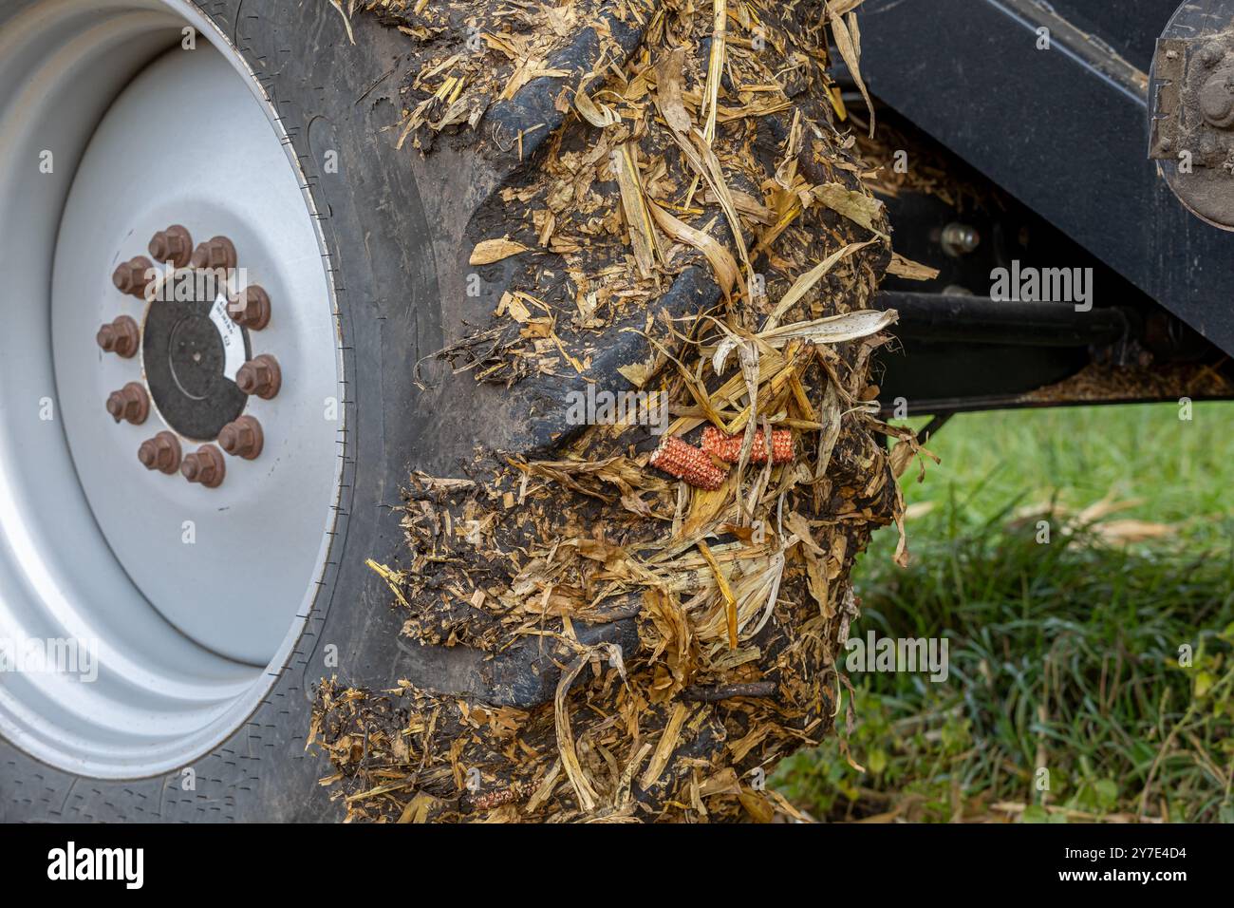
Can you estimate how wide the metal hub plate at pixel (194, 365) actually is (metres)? Just about 0.190 m.
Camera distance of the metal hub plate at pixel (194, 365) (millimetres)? That's 2756 mm.
